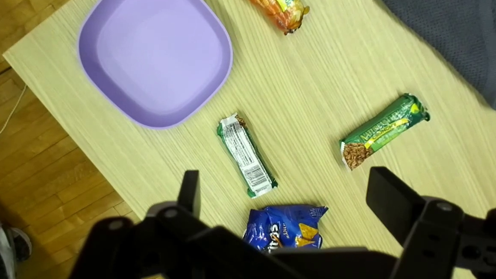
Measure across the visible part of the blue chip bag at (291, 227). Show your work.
Actual size: about 11.3 cm
Opposite edges: (245, 229), (318, 226)
Apparent size = sqrt((318 - 245)^2 + (229 - 226)^2) = 73 px
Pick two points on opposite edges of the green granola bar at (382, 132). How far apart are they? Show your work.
Actual size: about 4.1 cm
Opposite edges: (373, 117), (388, 142)
Apparent size = sqrt((388 - 373)^2 + (142 - 117)^2) = 29 px
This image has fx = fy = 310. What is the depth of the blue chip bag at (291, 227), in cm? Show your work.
Depth = focal length * actual size / apparent size = 310 * 11.3 / 73 = 48.0 cm
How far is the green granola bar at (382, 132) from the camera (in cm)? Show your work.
Depth = focal length * actual size / apparent size = 310 * 4.1 / 29 = 43.8 cm
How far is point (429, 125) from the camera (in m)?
0.46
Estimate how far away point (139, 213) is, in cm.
52.5
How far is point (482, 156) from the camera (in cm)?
47.7
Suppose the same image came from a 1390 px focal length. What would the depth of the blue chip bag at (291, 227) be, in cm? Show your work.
Depth = focal length * actual size / apparent size = 1390 * 11.3 / 73 = 215.2 cm
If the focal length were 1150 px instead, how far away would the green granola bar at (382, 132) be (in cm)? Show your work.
Depth = focal length * actual size / apparent size = 1150 * 4.1 / 29 = 162.6 cm
